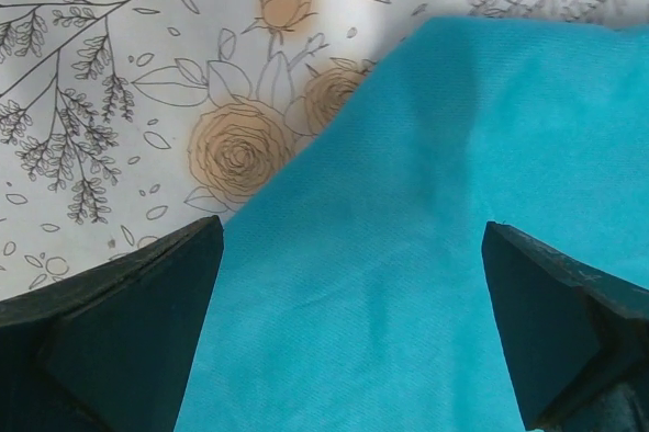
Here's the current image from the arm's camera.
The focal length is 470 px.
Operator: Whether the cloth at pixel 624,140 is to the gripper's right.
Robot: yes
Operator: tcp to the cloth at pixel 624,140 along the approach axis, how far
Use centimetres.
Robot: 4.6
